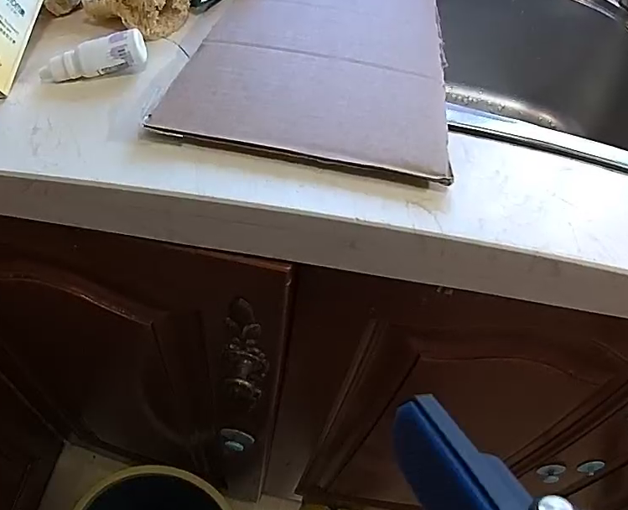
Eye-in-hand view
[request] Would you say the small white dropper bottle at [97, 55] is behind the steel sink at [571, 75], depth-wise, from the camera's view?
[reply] No.
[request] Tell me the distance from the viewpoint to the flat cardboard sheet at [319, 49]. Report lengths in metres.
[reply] 0.324 metres.
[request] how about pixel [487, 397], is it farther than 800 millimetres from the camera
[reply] No.
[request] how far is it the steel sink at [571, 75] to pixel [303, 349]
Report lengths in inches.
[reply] 20.7 inches.
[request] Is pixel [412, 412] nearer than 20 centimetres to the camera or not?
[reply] Yes.
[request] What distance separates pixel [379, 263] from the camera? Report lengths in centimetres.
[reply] 26.0 centimetres.
